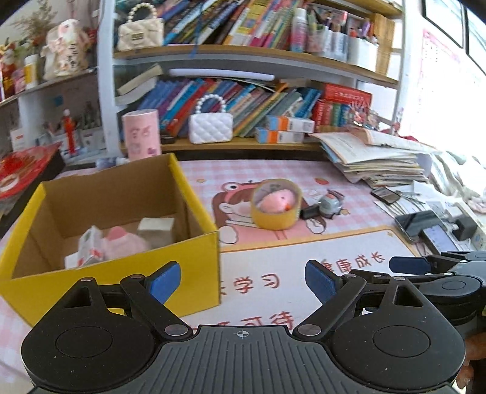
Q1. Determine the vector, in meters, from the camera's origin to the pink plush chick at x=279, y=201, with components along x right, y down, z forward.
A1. (0.056, -0.012, 0.360)

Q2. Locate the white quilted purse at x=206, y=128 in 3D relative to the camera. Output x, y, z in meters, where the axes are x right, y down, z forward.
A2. (-0.105, -0.228, 0.604)

